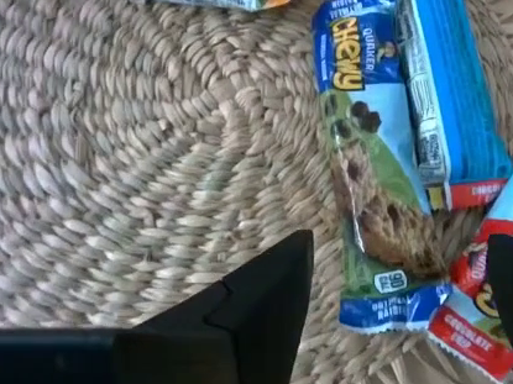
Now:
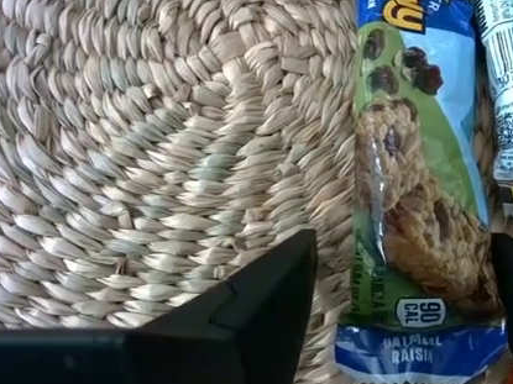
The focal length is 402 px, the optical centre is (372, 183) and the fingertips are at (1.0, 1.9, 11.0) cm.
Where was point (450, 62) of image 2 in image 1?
[386, 105]
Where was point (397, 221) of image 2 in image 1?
[363, 223]
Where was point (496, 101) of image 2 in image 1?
[418, 128]
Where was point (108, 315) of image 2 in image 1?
[140, 290]
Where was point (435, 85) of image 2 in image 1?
[376, 125]
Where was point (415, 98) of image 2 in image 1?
[364, 137]
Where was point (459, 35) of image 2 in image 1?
[390, 84]
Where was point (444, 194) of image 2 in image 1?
[394, 199]
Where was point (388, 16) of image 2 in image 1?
[337, 83]
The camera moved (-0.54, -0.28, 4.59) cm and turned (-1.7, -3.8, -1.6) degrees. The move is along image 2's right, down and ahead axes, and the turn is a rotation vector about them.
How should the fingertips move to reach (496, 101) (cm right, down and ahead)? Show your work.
In image 1: (418, 128)
Lens distortion: small
With the camera's turn undone = (418, 128) rotated by (1.7, 3.8, 1.6) degrees = (447, 117)
Parallax in x = 447 - 496 = -49 px
Pixels from centre = 447 - 372 = 75 px
Depth = (focal length · move right - pixels from centre · move ahead) / parallax = (402 · (-0.54) - 75 · 4.59) / (-49) = (-217.08 - 344.25) / (-49) = -561.33 / (-49) = 11.5 cm
Right of the camera = (x - centre x) · depth / focal length = (496 - 372) · 11.5 / 402 = 3.5 cm
Down from the camera = (y - centre y) · depth / focal length = (101 - 183) · 11.5 / 402 = -2.3 cm
From the fingertips = (right, down, depth) - fingertips = (3.5, -2.3, 11.5) - (1.0, 1.9, 11.0) = (2.5, -4.2, 0.5) cm
Between the fingers? no
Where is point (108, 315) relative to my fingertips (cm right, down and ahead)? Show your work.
In image 1: (140, 290)
Lens distortion: small
With the camera's turn undone = (140, 290) rotated by (1.7, 3.8, 1.6) degrees = (173, 268)
Parallax in x = 173 - 108 = 65 px
Pixels from centre = 173 - 372 = -199 px
Depth = (focal length · move right - pixels from centre · move ahead) / parallax = (402 · (-0.54) - (-199) · 4.59) / 65 = (-217.08 - (-913.41)) / 65 = 696.33 / 65 = 10.7 cm
Right of the camera = (x - centre x) · depth / focal length = (108 - 372) · 10.7 / 402 = -7.0 cm
Down from the camera = (y - centre y) · depth / focal length = (315 - 183) · 10.7 / 402 = 3.5 cm
From the fingertips = (right, down, depth) - fingertips = (-7.0, 3.5, 10.7) - (1.0, 1.9, 11.0) = (-8.0, 1.6, -0.3) cm
Between the fingers? no
